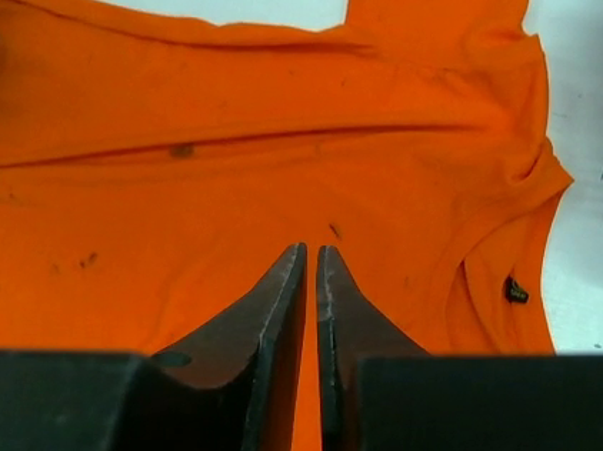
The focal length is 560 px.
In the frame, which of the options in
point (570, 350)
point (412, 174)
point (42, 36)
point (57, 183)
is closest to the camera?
point (570, 350)

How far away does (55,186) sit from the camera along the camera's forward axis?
0.481 m

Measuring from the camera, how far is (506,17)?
1.442ft

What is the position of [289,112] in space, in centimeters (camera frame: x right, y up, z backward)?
(-0.9, 9.4, -45.8)

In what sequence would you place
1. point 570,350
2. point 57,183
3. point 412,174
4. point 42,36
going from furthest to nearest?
1. point 42,36
2. point 57,183
3. point 412,174
4. point 570,350

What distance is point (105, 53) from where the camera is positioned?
0.509 m

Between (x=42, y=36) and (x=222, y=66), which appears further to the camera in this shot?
(x=42, y=36)

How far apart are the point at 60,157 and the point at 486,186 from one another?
35.1cm

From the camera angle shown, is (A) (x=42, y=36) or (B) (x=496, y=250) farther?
(A) (x=42, y=36)

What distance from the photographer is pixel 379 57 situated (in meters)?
0.455

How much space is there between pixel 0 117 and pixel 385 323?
51.6cm

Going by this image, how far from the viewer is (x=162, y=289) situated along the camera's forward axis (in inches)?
17.37

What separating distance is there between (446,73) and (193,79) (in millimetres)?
214

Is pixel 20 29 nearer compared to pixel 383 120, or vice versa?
pixel 383 120

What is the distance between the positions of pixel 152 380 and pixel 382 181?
1.320ft

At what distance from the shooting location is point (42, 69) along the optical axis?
1.694 ft

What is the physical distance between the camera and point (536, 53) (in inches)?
15.97

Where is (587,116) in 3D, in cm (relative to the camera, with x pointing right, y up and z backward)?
(22.0, 8.4, -41.2)

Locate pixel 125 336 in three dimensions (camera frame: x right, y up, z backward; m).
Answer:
(-0.133, -0.084, -0.437)

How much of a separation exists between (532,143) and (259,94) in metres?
0.221

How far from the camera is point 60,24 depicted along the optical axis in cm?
52.8

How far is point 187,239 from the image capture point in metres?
0.447

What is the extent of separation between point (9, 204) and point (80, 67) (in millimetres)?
136
